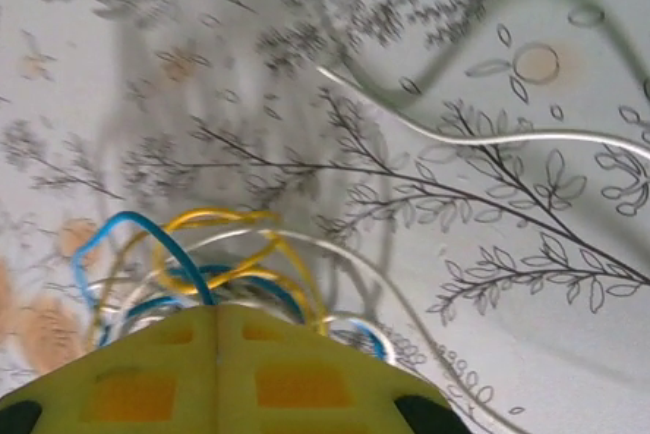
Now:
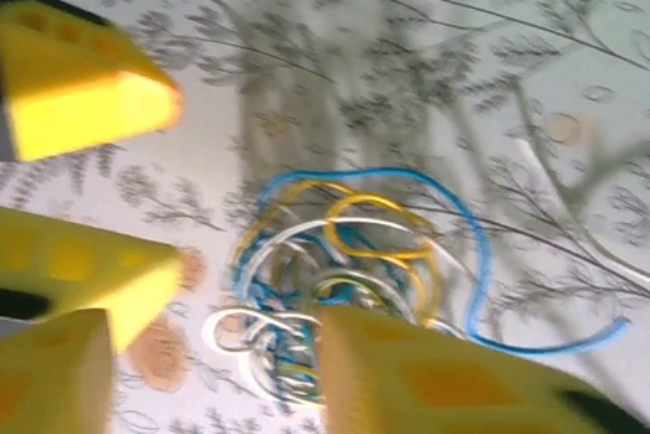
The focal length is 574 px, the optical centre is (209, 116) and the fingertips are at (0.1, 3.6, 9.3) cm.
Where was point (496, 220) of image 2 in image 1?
[448, 184]
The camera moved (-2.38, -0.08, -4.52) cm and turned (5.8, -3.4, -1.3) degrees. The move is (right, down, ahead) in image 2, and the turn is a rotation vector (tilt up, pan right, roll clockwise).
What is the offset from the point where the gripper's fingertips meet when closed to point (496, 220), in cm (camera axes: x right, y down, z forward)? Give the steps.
Same point in image 1: (448, 184)
Lens distortion: small
Without the rotation = (448, 184) rotated by (-5.8, 3.4, 1.3) degrees = (491, 253)
Shift in y = 253 - 220 = 33 px
Pixels from centre = 253 - 116 = 137 px
Depth = (focal length * move down - pixels from centre * move ahead) / shift = (574 * (-0.08) - 137 * (-4.52)) / 33 = (-45.92 - (-619.24)) / 33 = 573.32 / 33 = 17.4 cm
Right of the camera = (x - centre x) * depth / focal length = (496 - 209) * 17.4 / 574 = 8.7 cm
Down from the camera = (y - centre y) * depth / focal length = (220 - 116) * 17.4 / 574 = 3.2 cm
Offset = (right, down, depth) - fingertips = (8.7, 3.2, 17.4) - (0.1, 3.6, 9.3) = (8.6, -0.4, 8.1) cm
Between the fingers? no
